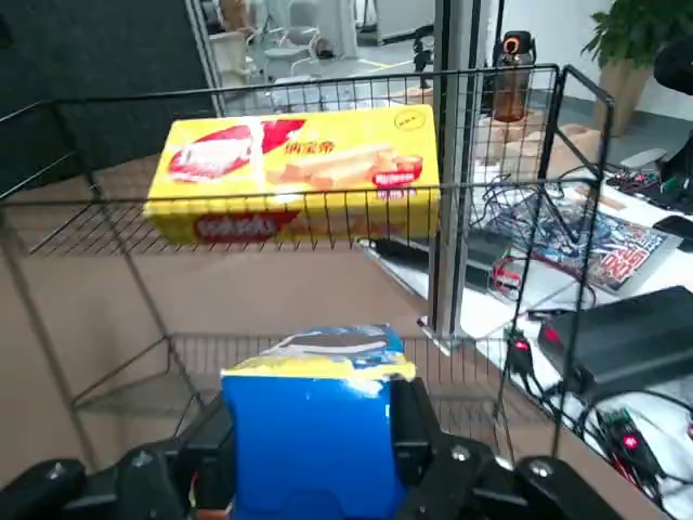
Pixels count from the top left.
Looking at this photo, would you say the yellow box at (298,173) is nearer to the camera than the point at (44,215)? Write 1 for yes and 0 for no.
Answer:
1
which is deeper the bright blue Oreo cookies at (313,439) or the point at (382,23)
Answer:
The point at (382,23).
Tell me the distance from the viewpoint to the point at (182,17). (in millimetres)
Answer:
About 1378 millimetres.
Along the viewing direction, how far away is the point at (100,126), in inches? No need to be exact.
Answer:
About 53 inches.
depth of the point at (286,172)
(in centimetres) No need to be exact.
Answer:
About 28 centimetres.
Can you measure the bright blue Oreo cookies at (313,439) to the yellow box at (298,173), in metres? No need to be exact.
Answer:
About 0.20 metres.
